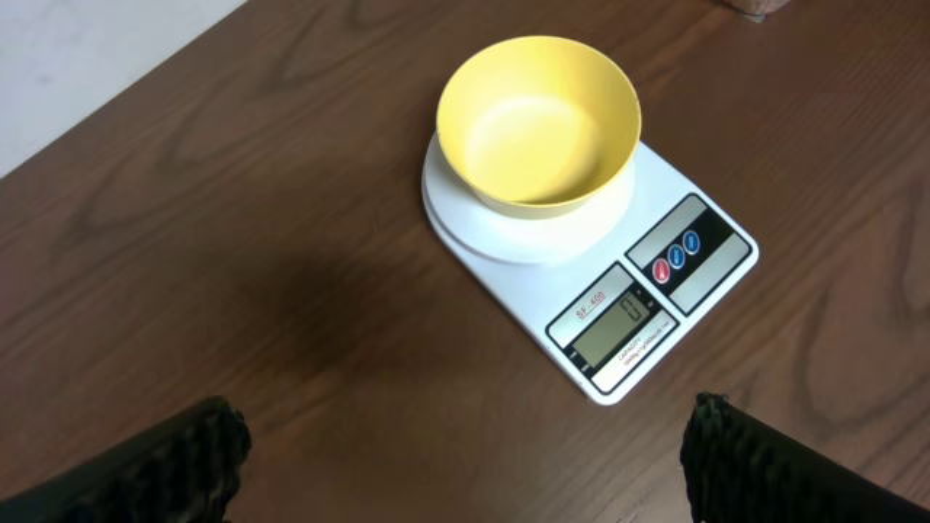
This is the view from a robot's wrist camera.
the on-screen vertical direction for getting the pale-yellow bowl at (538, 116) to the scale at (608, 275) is down
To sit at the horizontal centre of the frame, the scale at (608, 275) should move left.
